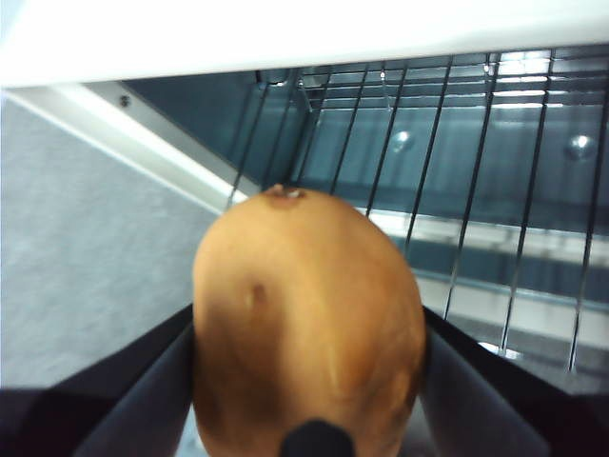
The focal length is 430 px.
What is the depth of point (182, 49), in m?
0.116
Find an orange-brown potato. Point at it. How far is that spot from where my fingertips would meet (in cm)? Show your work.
Where the fingertips would meet: pixel (311, 310), depth ≈ 13.4 cm
Orange-brown potato: pixel (309, 326), depth ≈ 8.5 cm
Ahead = object depth - fingertip depth = 8.5 - 13.4 = -4.9 cm
Right of the fingertips ≈ 0.0 cm
Down from the fingertips ≈ -0.6 cm
Distance = √(ahead² + right² + down²) = √((-4.9)² + 0.0² + (-0.6)²) = 4.9 cm
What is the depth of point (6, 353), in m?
0.432
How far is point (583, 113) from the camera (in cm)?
22.7
